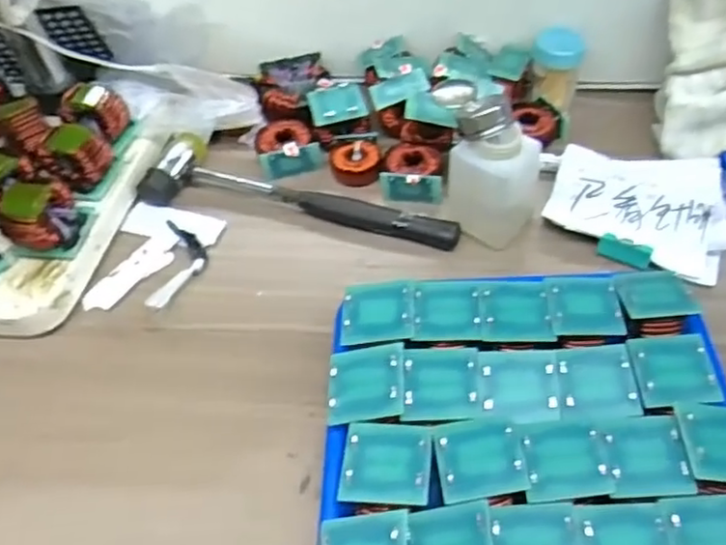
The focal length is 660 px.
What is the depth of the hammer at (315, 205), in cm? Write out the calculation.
Edge pixels: (144, 176), (459, 225)
Actual size parallel to the image plane ≈ 26.2 cm
Size in the image = √((459 - 144)² + (225 - 176)²) = 319 px
Depth = focal length × actual size / size in the image = 660 × 26.2 / 319 = 54.2 cm
